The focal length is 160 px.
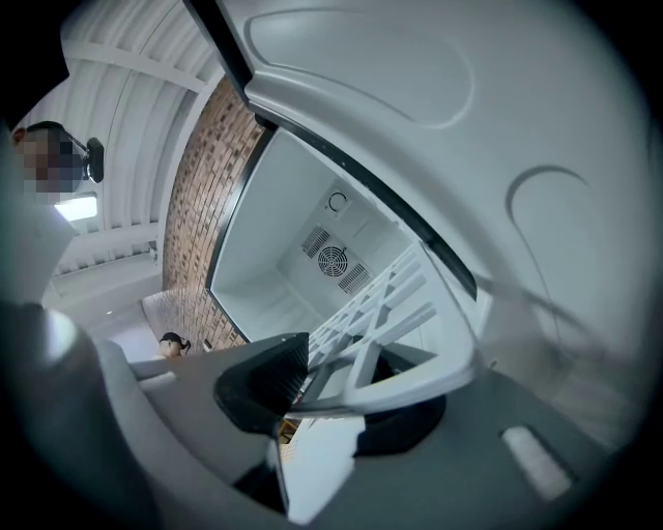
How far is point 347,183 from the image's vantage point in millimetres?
345

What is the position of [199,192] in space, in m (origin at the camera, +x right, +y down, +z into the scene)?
(-0.821, -0.415, 0.743)

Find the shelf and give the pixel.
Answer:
[388,311]

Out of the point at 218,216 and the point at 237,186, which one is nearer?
the point at 237,186

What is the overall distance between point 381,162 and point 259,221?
0.861 feet

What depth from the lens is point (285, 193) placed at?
0.268 metres

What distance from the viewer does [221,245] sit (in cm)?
25.7

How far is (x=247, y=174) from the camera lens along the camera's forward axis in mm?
197

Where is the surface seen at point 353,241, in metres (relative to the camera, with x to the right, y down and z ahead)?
(0.050, -0.044, 0.379)

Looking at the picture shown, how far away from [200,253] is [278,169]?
102.1 cm

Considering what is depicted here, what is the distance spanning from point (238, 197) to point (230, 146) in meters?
0.723

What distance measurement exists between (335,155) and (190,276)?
1438 mm

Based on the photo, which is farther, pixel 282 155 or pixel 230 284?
pixel 230 284

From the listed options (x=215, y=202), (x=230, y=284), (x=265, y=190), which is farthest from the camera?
(x=215, y=202)

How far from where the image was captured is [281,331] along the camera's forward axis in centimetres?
36.0

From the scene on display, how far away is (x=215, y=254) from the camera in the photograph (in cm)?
26.9

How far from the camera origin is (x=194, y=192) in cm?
76.2

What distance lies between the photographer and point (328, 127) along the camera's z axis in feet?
0.249
